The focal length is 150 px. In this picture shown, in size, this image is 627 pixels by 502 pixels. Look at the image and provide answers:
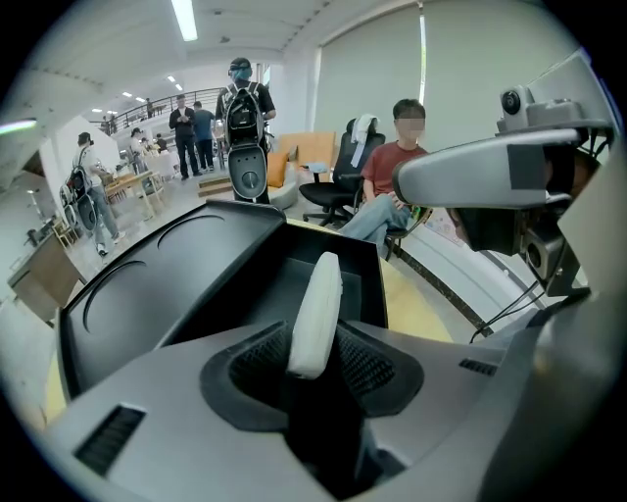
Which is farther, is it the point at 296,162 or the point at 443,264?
the point at 296,162

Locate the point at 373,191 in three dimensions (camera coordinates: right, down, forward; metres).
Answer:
(0.485, -0.454, 1.060)

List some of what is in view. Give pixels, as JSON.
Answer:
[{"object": "remote control", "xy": [315, 315]}]

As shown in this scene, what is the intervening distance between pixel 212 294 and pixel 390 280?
0.749ft

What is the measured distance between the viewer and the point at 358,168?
139.2 cm

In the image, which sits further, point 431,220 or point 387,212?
point 431,220

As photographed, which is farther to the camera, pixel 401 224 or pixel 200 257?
pixel 401 224

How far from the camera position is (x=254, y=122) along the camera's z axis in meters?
0.958

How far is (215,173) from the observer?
311.1cm

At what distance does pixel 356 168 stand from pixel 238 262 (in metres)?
1.636

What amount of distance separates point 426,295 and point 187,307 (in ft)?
5.218

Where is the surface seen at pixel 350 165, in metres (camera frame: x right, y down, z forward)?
(0.418, -0.913, 1.443)

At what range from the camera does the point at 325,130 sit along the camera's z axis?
2099 millimetres

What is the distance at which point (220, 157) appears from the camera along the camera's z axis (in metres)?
3.072

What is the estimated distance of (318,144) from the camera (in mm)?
2034

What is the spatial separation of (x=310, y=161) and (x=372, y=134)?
1.415 meters

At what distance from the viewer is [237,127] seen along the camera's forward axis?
3.111ft

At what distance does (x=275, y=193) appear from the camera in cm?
194.6
